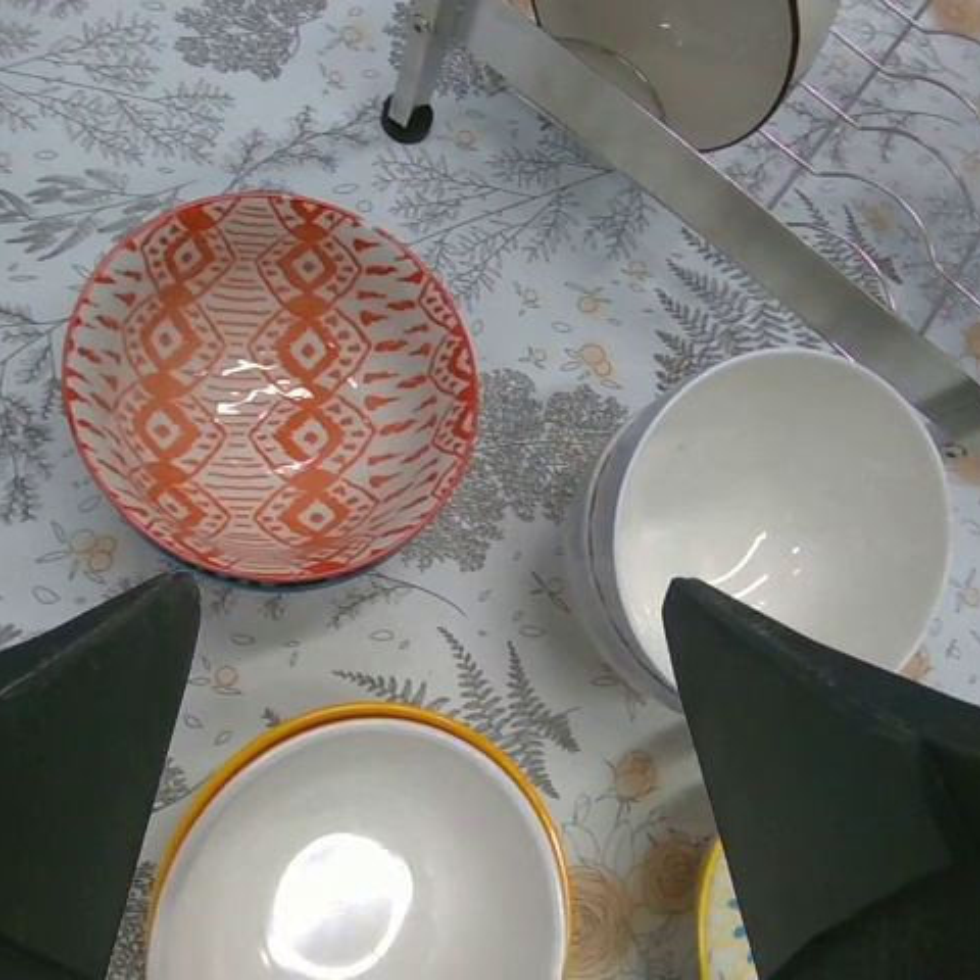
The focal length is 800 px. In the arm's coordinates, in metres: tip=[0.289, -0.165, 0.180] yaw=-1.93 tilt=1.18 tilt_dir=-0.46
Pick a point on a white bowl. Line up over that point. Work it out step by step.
White bowl: at (770, 513)
Going straight down, the gripper lands at: (332, 666)
Gap right in the image ≈ 0.156 m
Gap up in the image ≈ 0.055 m
Image right, in the arm's axes = (cos(yaw), sin(yaw)) = (cos(-1.93), sin(-1.93)) = (-0.352, -0.936)
Image up, in the arm's axes = (-sin(yaw), cos(yaw)) = (0.936, -0.352)
Move = gap right × image right + gap up × image up = 0.156 × (-0.352, -0.936) + 0.055 × (0.936, -0.352) = (-0.003, -0.165) m
Goal = tip + move = (0.289, -0.165) + (-0.003, -0.165) = (0.286, -0.330) m
Distance to move = √((-0.003)² + (-0.165)²) = 0.165 m
Lined up already (within 0.02 m)? 0.165 ≥ 0.02, so no
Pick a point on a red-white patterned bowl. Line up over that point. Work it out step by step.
Red-white patterned bowl: at (272, 390)
Going straight down, the gripper lands at: (332, 666)
Gap right in the image ≈ -0.029 m
Gap up in the image ≈ 0.088 m
Image right, in the arm's axes = (cos(yaw), sin(yaw)) = (cos(-1.93), sin(-1.93)) = (-0.352, -0.936)
Image up, in the arm's axes = (-sin(yaw), cos(yaw)) = (0.936, -0.352)
Move = gap right × image right + gap up × image up = -0.029 × (-0.352, -0.936) + 0.088 × (0.936, -0.352) = (0.093, -0.004) m
Goal = tip + move = (0.289, -0.165) + (0.093, -0.004) = (0.382, -0.169) m
Distance to move = √(0.093² + (-0.004)²) = 0.093 m
Lined up already (within 0.02 m)? 0.093 ≥ 0.02, so no
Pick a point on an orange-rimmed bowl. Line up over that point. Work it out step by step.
Orange-rimmed bowl: at (362, 846)
Going straight down, the gripper lands at: (332, 666)
Gap right in the image ≈ 0.010 m
Gap up in the image ≈ -0.059 m
Image right, in the arm's axes = (cos(yaw), sin(yaw)) = (cos(-1.93), sin(-1.93)) = (-0.352, -0.936)
Image up, in the arm's axes = (-sin(yaw), cos(yaw)) = (0.936, -0.352)
Move = gap right × image right + gap up × image up = 0.010 × (-0.352, -0.936) + (-0.059) × (0.936, -0.352) = (-0.059, 0.011) m
Goal = tip + move = (0.289, -0.165) + (-0.059, 0.011) = (0.230, -0.154) m
Distance to move = √((-0.059)² + 0.011²) = 0.060 m
Lined up already (within 0.02 m)? 0.060 ≥ 0.02, so no
